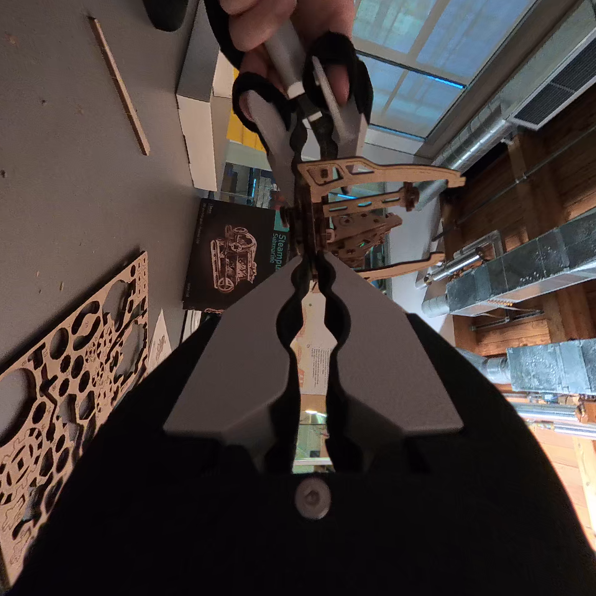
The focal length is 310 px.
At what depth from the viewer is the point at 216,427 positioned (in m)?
0.067

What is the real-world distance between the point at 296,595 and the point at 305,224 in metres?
0.123

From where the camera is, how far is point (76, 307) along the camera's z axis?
181 mm

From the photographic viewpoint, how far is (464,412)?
0.066 m

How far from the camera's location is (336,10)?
186 mm

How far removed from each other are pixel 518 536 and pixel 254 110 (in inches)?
8.55

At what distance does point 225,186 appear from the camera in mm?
3737

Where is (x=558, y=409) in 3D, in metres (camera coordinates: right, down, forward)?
(1.658, 0.698, 1.890)

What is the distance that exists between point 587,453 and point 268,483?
2.925 meters

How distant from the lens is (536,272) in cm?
200.2

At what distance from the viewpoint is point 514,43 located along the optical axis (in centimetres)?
243.0

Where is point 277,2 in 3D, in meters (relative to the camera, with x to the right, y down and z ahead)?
(-0.012, -0.177, 0.176)

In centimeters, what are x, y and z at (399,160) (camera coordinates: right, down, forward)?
(127.0, -172.9, 367.7)

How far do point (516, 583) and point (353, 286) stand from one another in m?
0.080

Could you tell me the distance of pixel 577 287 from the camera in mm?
2304

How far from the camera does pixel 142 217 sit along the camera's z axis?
10.60 inches

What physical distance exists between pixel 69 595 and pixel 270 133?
21.6 cm
